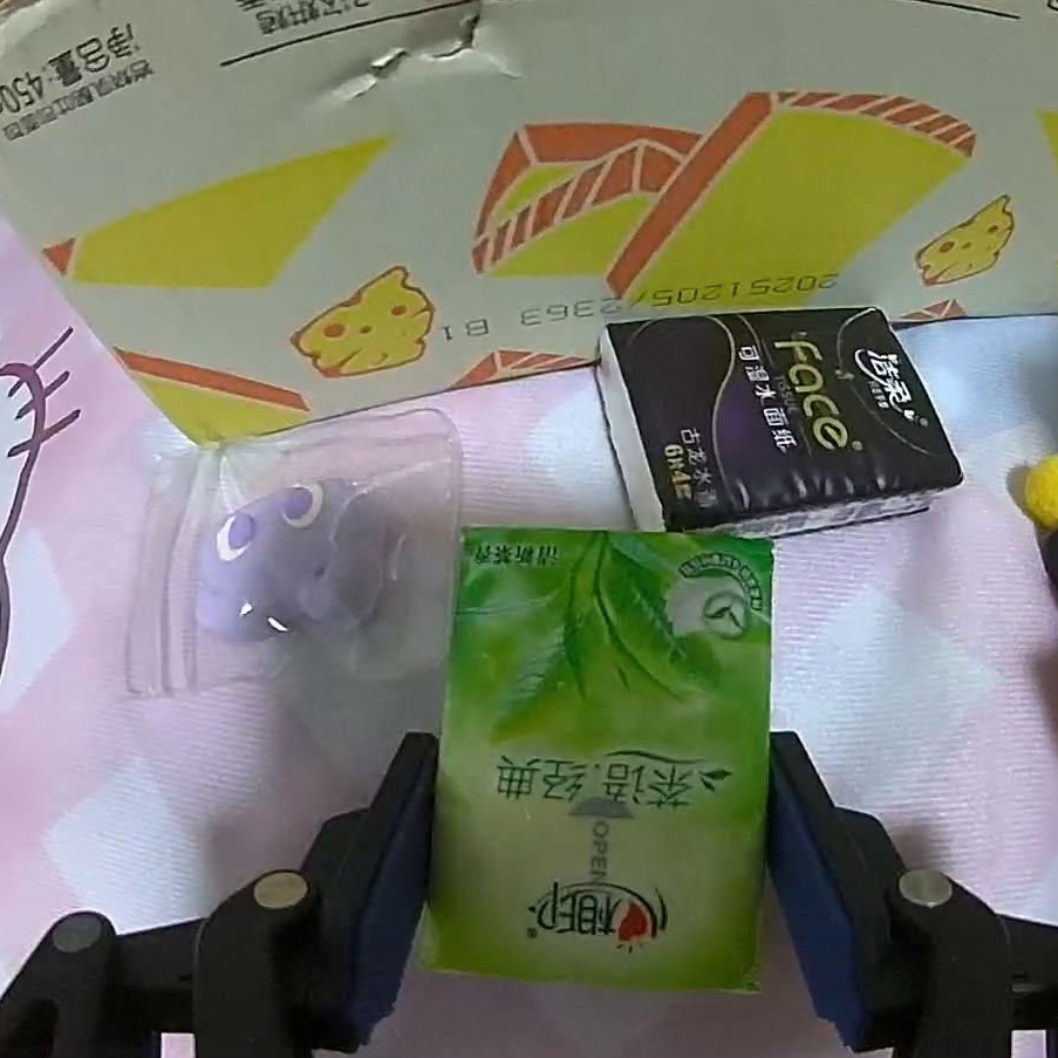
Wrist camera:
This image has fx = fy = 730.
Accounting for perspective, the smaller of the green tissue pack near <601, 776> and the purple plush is the purple plush.
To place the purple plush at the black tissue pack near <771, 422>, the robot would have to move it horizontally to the right in the image.
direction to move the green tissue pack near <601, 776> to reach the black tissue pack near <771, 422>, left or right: right
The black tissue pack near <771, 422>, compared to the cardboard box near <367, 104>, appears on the right side in the image.
